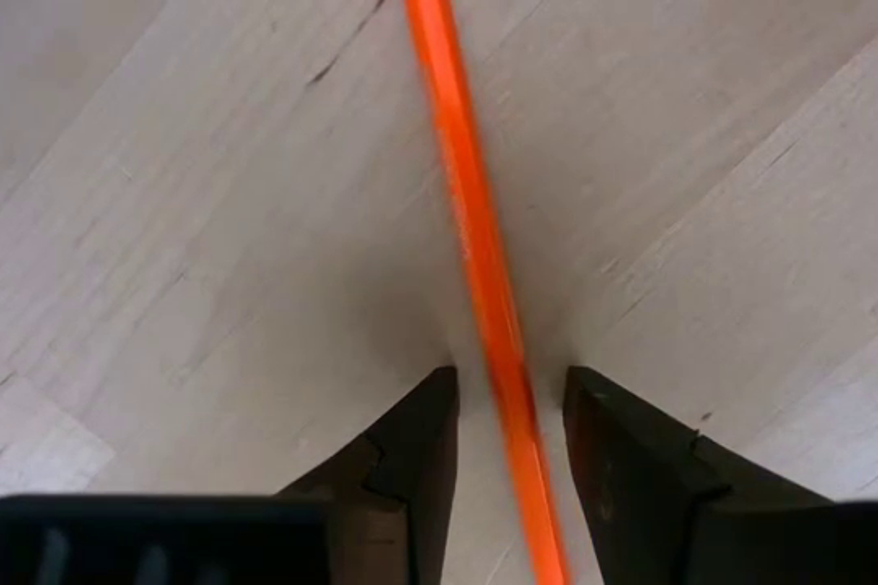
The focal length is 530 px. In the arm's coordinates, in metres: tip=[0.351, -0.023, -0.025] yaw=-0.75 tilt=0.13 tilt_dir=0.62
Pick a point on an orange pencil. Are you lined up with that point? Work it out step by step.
Orange pencil: pixel (478, 278)
Spot straight below the gripper: (498, 389)
Gap right in the picture: about -0.006 m
Gap up in the picture: about 0.027 m
Picture right, in the arm's axes = (cos(yaw), sin(yaw)) = (cos(-0.75), sin(-0.75)) = (0.732, -0.682)
Picture up, in the arm's axes = (-sin(yaw), cos(yaw)) = (0.682, 0.732)
Move = gap right * picture right + gap up * picture up = -0.006 * (0.732, -0.682) + 0.027 * (0.682, 0.732) = (0.014, 0.024) m
Target = tip + move = (0.351, -0.023) + (0.014, 0.024) = (0.365, 0.001) m
Distance to move = sqrt(0.014^2 + 0.024^2) = 0.028 m
Lined up (within 0.02 m)? 0.028 >= 0.02, so no
